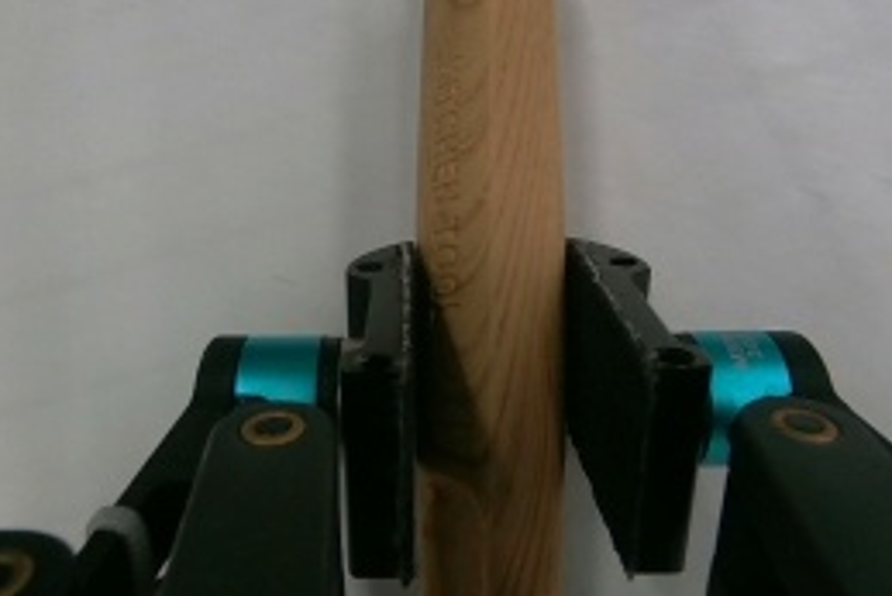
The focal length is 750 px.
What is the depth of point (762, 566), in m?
0.06
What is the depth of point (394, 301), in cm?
8.1
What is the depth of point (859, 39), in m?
0.13
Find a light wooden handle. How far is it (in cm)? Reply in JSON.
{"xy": [490, 194], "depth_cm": 9.1}
